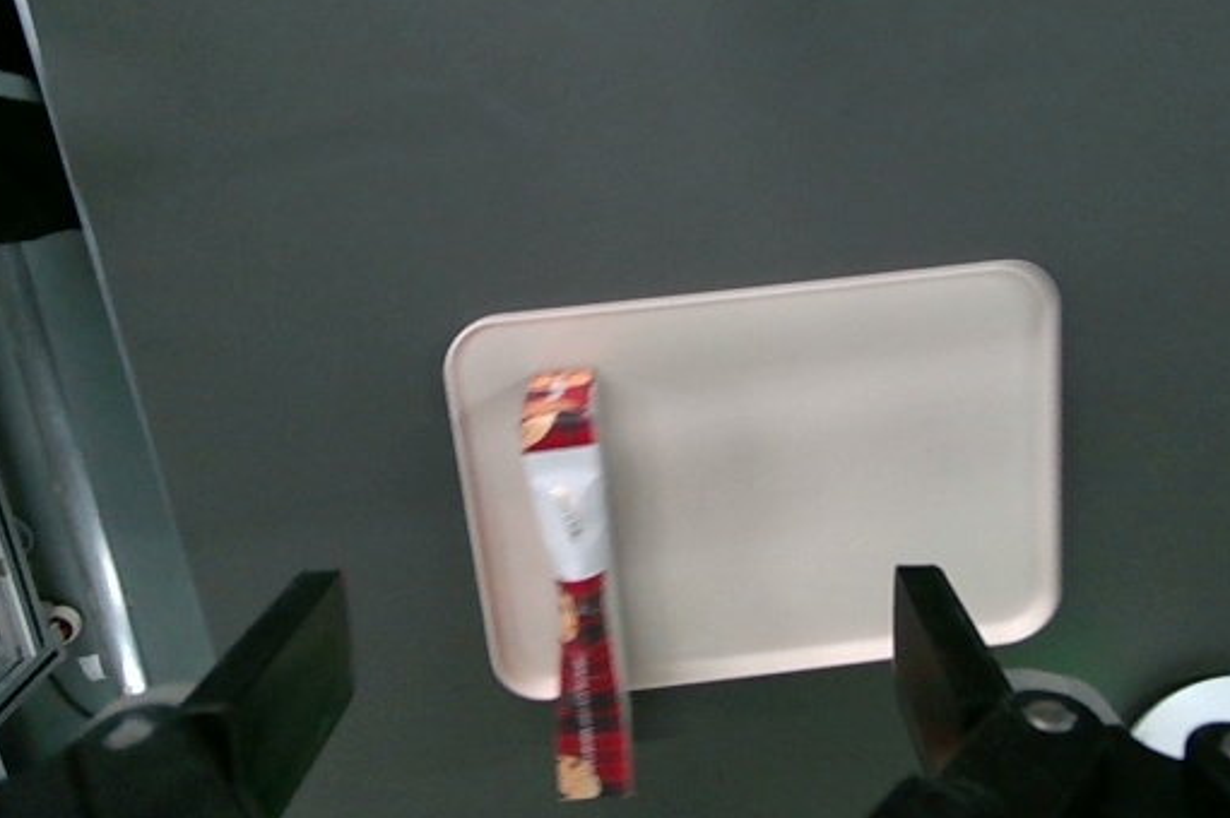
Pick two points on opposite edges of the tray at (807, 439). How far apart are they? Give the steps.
Actual size ~ 37.9 cm
Edge pixels: (467, 513), (1058, 447)
Size in pixels = sqrt((1058 - 467)**2 + (513 - 447)**2) = 595 px
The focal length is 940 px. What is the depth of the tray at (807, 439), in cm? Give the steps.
Depth = focal length * actual size / size in pixels = 940 * 37.9 / 595 = 59.9 cm
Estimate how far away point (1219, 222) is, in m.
0.572
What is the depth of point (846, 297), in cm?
57.1
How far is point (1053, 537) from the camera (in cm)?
61.2
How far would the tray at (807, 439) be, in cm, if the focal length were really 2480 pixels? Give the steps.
Depth = focal length * actual size / size in pixels = 2480 * 37.9 / 595 = 158.0 cm
